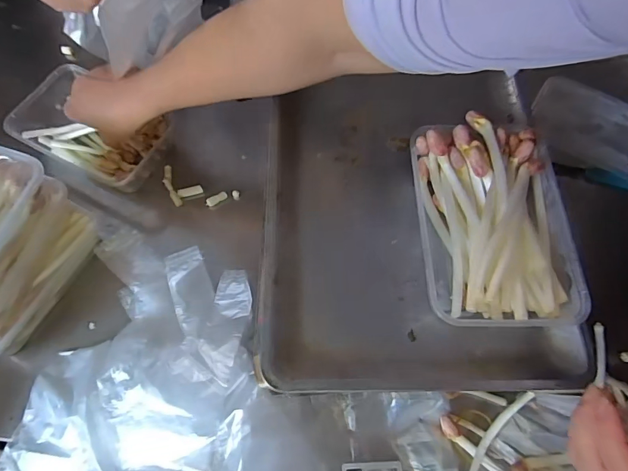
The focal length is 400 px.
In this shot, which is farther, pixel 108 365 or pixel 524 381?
pixel 108 365

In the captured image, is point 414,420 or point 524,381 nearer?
point 524,381

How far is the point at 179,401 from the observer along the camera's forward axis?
0.34m

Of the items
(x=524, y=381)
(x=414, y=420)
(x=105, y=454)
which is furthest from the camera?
(x=414, y=420)

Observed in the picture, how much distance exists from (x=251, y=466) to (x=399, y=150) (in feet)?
0.99

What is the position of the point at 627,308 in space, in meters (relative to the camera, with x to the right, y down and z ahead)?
(0.355, 0.083, 0.455)

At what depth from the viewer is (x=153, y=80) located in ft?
1.22

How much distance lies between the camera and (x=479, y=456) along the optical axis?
1.174 feet

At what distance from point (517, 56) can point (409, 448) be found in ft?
1.08

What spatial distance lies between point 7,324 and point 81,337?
6.3 centimetres

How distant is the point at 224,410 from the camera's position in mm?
332

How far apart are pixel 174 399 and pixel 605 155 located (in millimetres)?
566

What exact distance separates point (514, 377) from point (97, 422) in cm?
34.2

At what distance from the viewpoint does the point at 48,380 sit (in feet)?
1.25

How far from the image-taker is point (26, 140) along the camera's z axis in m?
0.47

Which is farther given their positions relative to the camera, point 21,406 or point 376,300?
point 21,406

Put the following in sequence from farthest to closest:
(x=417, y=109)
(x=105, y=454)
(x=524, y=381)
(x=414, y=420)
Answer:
(x=417, y=109), (x=414, y=420), (x=105, y=454), (x=524, y=381)

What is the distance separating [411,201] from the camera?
0.36m

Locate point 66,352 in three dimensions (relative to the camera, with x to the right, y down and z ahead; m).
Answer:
(-0.244, 0.115, 0.400)

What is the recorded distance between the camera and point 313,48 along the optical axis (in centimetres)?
31.0

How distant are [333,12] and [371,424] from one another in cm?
34.3

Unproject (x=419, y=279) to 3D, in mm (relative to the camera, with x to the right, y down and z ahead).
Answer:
(87, 36, 331)

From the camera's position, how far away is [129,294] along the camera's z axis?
419mm
